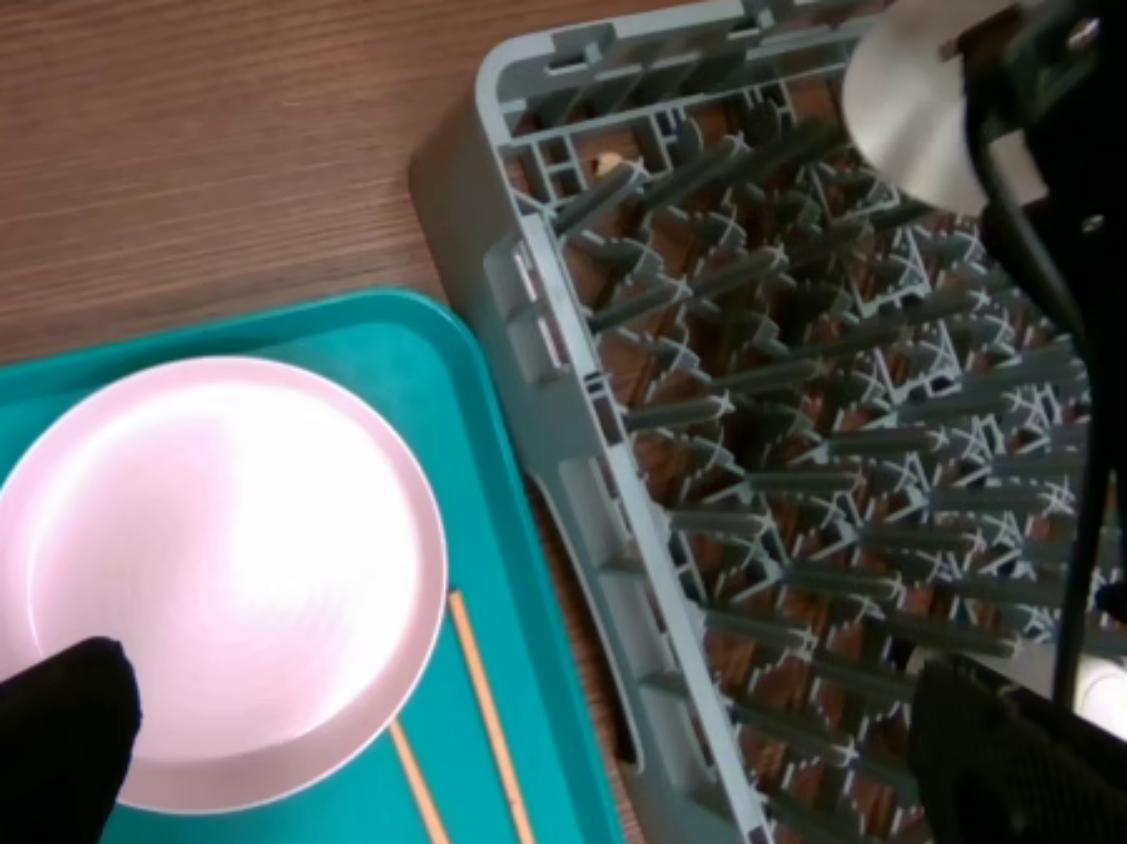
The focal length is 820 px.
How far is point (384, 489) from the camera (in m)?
0.374
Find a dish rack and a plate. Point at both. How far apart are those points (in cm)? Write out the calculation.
Dish rack: at (792, 381), depth ≈ 43.2 cm
Plate: at (214, 532), depth ≈ 35.2 cm
Offset across the image ≈ 28.5 cm
Depth offset = 43.2 − 35.2 = 8.0 cm
Total distance = √(offset across the image² + depth offset²) = √(28.5² + 8.0²) = 29.6 cm
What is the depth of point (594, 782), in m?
0.384
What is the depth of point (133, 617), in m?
0.338
